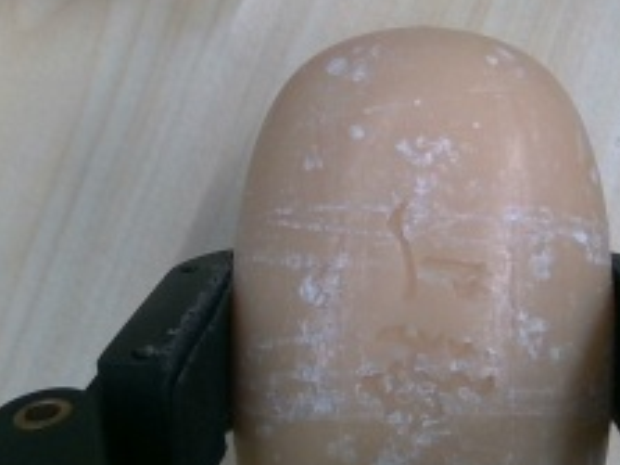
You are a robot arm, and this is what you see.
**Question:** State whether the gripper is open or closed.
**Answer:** Open, around an object

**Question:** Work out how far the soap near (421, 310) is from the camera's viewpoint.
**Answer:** 72 millimeters

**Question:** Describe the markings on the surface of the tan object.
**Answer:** It has whitish specks, faint scratch lines and shallow dents on its smooth surface.

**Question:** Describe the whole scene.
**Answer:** A smooth tan object with a rounded end sits between the black jaws of a gripper. Its surface is scuffed with whitish specks and small dents. Behind it is a pale surface with a streaky, wood-like grain.

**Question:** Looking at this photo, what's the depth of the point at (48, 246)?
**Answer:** 141 millimeters

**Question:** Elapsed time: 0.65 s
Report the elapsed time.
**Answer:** The elapsed time is 0.65 s.

